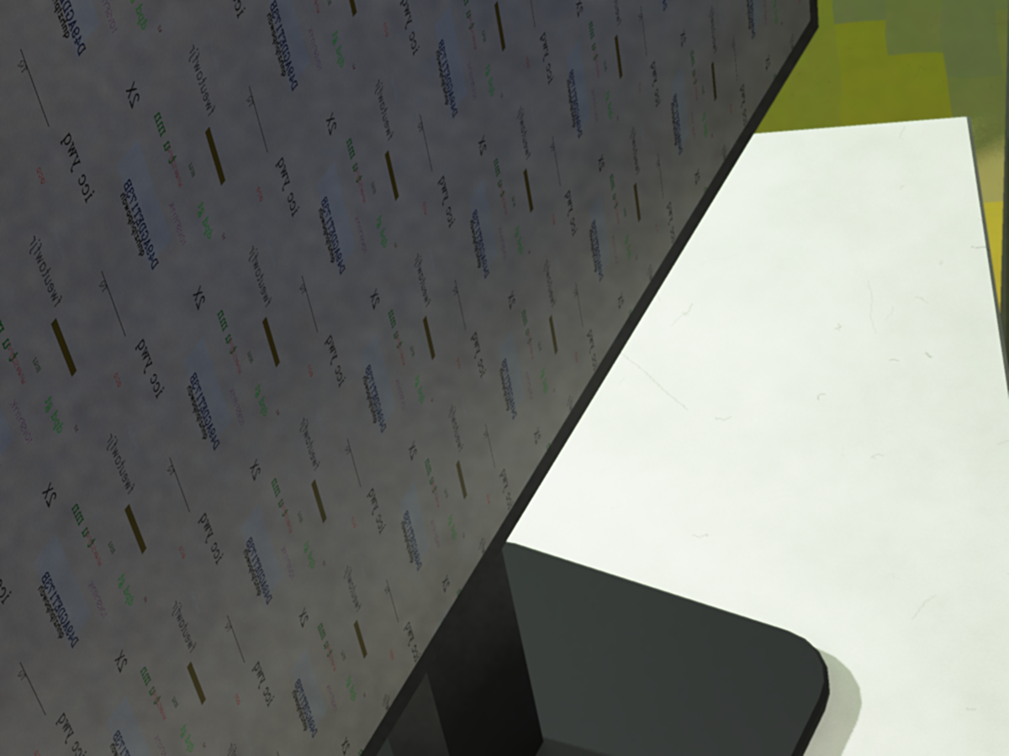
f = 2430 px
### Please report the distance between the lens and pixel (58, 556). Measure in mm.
roughly 561 mm

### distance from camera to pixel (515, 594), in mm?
roughly 964 mm

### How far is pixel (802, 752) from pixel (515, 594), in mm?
roughly 134 mm

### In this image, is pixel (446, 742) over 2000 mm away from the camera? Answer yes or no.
no

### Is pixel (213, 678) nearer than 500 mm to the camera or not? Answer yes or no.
no

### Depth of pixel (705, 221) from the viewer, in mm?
roughly 1104 mm

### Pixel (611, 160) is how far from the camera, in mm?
roughly 799 mm

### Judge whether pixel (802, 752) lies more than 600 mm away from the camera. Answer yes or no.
yes

